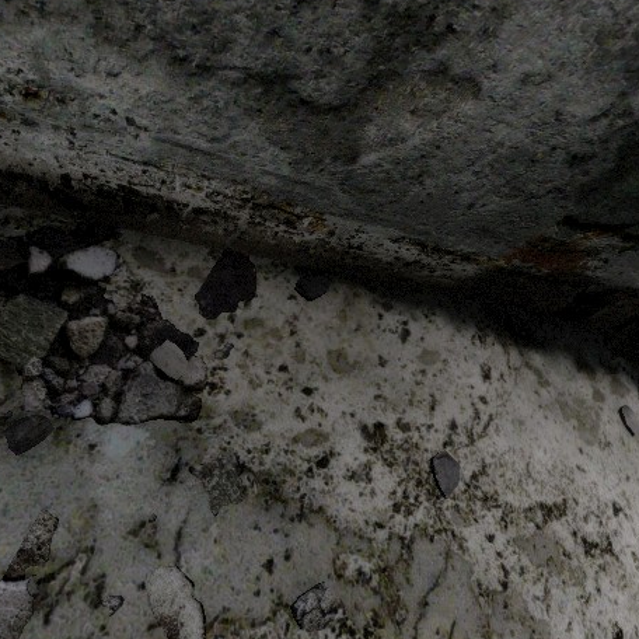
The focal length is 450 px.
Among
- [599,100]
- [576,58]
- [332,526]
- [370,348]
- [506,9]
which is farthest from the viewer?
[370,348]

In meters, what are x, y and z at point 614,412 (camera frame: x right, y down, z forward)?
(1.75, 0.53, 2.98)

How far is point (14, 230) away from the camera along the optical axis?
1886mm

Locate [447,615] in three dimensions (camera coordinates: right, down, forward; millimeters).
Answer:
(498, 1174, 2014)

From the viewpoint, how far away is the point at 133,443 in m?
1.76

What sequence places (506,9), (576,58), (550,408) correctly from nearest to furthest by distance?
(506,9) < (576,58) < (550,408)

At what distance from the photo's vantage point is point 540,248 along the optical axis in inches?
96.1

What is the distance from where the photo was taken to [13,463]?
5.12 ft

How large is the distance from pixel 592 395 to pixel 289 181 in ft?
7.57

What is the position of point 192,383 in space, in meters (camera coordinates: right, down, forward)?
(-0.56, 0.27, 1.95)

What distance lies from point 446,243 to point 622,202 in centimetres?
77

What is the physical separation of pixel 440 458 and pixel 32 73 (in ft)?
7.64

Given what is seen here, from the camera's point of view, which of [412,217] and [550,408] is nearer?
[412,217]

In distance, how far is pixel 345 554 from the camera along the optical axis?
6.36ft

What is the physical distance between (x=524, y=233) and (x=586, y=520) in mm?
1472

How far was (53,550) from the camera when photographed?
1522mm

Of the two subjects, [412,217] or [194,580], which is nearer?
[194,580]

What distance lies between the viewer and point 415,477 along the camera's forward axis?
2.22m

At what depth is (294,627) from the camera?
175 cm

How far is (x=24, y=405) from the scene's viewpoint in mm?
1629

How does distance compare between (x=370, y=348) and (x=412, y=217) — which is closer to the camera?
(x=412, y=217)

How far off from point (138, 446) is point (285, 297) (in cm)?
100

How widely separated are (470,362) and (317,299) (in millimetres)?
956
